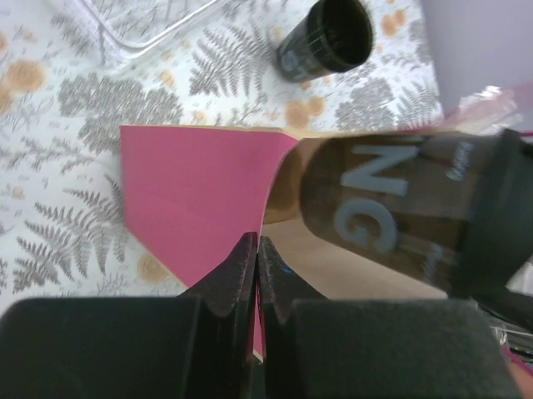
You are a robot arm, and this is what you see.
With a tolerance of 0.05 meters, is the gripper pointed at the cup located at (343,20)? Nope
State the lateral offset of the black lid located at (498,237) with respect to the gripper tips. 0.098 meters to the right
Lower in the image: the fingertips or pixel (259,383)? Pixel (259,383)
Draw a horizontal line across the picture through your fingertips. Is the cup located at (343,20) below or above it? Above
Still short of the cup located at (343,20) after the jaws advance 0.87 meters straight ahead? Nope
